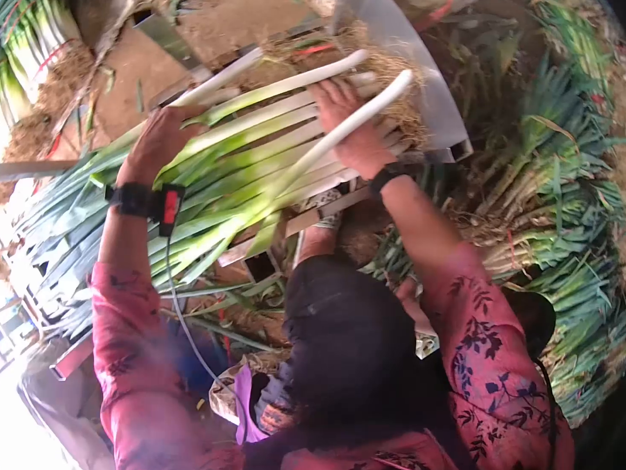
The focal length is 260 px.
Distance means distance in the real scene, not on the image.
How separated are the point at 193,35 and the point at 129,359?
0.724 m

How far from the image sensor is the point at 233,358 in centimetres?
72.2

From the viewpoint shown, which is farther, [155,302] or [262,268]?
[262,268]

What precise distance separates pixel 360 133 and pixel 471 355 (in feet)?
1.054

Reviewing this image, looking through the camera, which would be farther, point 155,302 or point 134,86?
point 134,86

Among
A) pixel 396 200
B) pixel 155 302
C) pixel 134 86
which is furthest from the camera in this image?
pixel 134 86

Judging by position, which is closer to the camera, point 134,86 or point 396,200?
point 396,200

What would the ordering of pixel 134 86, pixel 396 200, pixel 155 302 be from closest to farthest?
pixel 155 302 < pixel 396 200 < pixel 134 86

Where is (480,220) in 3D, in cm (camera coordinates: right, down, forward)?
(45.1, -3.2, 58.9)

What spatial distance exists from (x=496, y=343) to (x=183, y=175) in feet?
1.513

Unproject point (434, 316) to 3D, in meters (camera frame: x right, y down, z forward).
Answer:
(0.153, 0.101, 0.288)

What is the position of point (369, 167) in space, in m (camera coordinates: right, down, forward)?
(0.088, -0.101, 0.381)

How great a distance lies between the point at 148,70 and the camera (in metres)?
0.492

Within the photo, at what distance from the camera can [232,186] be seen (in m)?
0.382

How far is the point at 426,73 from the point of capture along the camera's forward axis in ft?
0.916

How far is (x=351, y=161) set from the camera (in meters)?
0.378

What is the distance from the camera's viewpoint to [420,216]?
0.314m

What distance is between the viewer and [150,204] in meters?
0.265

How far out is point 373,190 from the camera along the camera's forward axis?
36.2cm

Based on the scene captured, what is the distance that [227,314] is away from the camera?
0.678 meters

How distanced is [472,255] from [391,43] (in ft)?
1.021

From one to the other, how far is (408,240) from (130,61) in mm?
810

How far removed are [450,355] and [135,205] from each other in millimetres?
392
